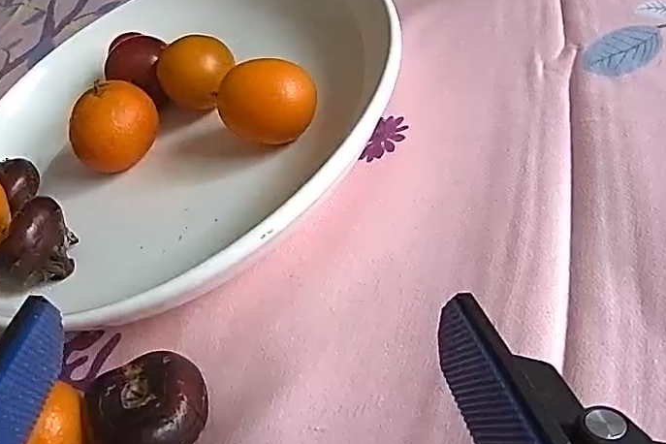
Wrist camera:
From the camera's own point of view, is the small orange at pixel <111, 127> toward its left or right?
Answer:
left
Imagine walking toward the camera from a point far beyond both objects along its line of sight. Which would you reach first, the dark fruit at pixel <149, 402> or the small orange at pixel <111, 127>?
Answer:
the small orange
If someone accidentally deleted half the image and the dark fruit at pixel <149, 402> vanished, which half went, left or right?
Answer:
left
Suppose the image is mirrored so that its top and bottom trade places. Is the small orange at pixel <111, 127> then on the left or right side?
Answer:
left
